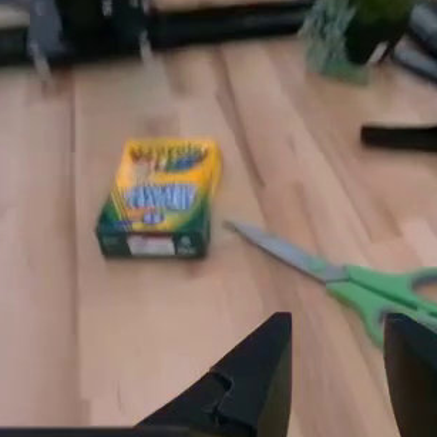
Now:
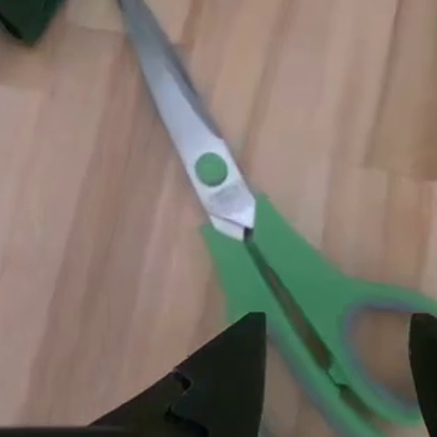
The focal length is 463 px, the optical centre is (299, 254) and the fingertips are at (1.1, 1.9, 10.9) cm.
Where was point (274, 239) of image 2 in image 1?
[360, 274]
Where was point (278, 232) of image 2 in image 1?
[359, 271]
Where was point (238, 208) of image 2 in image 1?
[334, 272]
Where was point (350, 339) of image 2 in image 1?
[419, 293]
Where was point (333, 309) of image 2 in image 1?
[403, 284]
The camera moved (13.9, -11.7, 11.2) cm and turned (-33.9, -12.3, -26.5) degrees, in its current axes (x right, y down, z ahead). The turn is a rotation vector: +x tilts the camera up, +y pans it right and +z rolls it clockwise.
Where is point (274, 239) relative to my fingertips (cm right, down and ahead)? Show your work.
Match in image 1: (360, 274)
Lens distortion: small
With the camera's turn undone = (360, 274) rotated by (33.9, 12.3, 26.5) degrees = (536, 35)
Parallax in x = 536 - 274 = 262 px
Pixels from centre = 536 - 299 = 237 px
Depth = (focal length * move right - pixels from centre * move ahead) / parallax = (463 * 13.9 - 237 * 11.2) / 262 = (6435.7 - 2654.4) / 262 = 3781.3 / 262 = 14.4 cm
Right of the camera = (x - centre x) * depth / focal length = (274 - 299) * 14.4 / 463 = -0.8 cm
Down from the camera = (y - centre y) * depth / focal length = (239 - 254) * 14.4 / 463 = -0.5 cm
From the fingertips = (right, down, depth) - fingertips = (-0.8, -0.5, 14.4) - (1.1, 1.9, 10.9) = (-1.9, -2.4, 3.5) cm
Between the fingers? no
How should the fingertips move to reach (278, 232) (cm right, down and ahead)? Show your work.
Match in image 1: (359, 271)
Lens distortion: small
With the camera's turn undone = (359, 271) rotated by (33.9, 12.3, 26.5) degrees = (537, 31)
Parallax in x = 537 - 278 = 259 px
Pixels from centre = 537 - 299 = 238 px
Depth = (focal length * move right - pixels from centre * move ahead) / parallax = (463 * 13.9 - 238 * 11.2) / 259 = (6435.7 - 2665.6) / 259 = 3770.1 / 259 = 14.6 cm
Right of the camera = (x - centre x) * depth / focal length = (278 - 299) * 14.6 / 463 = -0.7 cm
Down from the camera = (y - centre y) * depth / focal length = (232 - 254) * 14.6 / 463 = -0.7 cm
From the fingertips = (right, down, depth) - fingertips = (-0.7, -0.7, 14.6) - (1.1, 1.9, 10.9) = (-1.8, -2.6, 3.7) cm
Between the fingers? no
